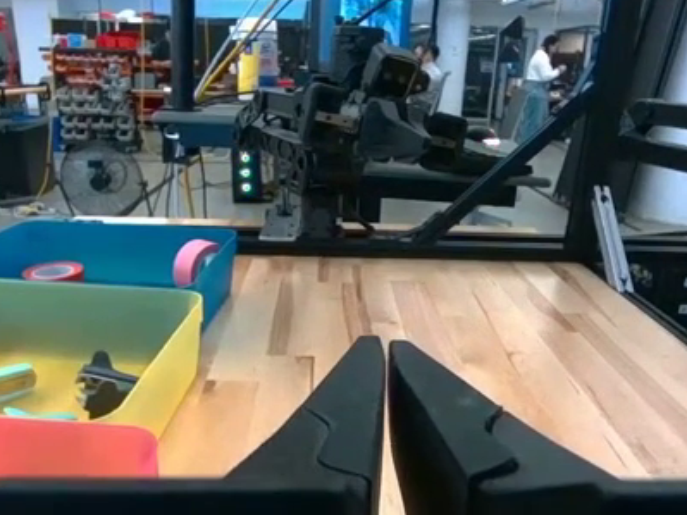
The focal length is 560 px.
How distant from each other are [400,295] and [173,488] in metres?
0.43

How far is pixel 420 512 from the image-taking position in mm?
80

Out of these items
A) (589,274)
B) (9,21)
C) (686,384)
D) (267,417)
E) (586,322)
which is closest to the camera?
(267,417)

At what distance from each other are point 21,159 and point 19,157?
12 millimetres

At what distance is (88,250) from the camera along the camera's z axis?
0.49 meters

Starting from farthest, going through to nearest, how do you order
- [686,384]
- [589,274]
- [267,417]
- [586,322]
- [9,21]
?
[9,21] > [589,274] > [586,322] > [686,384] > [267,417]

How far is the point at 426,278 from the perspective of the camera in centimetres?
49.2

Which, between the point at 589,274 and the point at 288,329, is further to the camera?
the point at 589,274

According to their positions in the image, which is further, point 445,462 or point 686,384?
point 686,384

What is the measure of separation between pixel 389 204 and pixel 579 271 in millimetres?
237

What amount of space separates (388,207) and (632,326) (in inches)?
12.07

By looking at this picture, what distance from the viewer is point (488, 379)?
36.4 centimetres

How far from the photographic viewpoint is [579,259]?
1.842ft

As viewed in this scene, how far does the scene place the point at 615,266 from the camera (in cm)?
51.1

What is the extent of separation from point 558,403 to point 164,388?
0.773 ft

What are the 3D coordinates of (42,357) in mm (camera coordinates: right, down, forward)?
(-210, 70, 381)

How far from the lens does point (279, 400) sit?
13.44 inches

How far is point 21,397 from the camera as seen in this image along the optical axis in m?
0.34

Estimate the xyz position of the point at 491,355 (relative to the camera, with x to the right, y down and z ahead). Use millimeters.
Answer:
(104, 69, 392)

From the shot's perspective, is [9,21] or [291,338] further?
[9,21]

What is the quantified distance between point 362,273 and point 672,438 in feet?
0.87

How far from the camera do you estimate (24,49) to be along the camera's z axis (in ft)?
10.61

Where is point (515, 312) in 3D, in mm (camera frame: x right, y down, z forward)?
(136, 44, 444)
